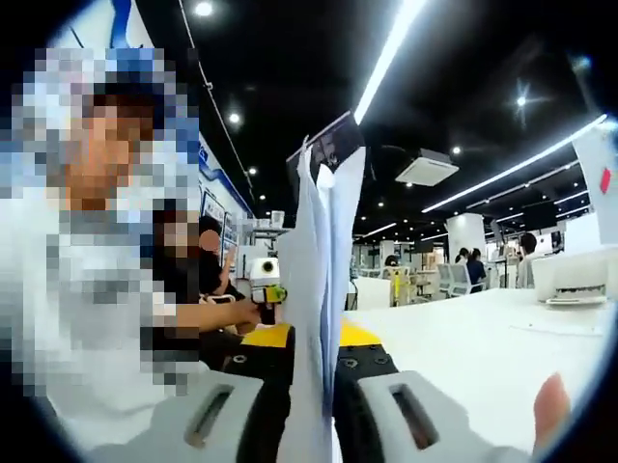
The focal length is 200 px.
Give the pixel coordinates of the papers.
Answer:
(323, 260)

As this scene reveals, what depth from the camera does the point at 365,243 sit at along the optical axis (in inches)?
204.25

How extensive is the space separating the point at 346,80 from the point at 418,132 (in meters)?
1.404

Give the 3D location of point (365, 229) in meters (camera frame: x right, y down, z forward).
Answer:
(1.418, -0.130, 5.030)

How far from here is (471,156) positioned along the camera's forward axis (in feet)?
8.678

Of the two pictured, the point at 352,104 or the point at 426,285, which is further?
the point at 426,285

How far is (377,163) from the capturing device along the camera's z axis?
3.429 meters

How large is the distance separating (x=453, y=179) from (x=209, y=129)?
4788 millimetres

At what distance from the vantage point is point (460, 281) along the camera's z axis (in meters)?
2.453

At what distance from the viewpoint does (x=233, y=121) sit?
248.1 cm

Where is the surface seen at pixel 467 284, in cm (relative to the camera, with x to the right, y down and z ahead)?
(229.5, 72.5, 222.2)

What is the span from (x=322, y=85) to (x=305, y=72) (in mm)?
265

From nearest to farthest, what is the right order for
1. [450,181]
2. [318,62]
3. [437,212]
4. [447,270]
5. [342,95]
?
1. [318,62]
2. [342,95]
3. [447,270]
4. [450,181]
5. [437,212]

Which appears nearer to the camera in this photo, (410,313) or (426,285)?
(410,313)

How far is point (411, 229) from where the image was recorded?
16.474 ft

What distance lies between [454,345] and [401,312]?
33.7cm

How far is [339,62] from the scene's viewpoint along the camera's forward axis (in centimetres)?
155.8

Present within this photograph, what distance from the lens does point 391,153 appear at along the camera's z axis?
3.094m
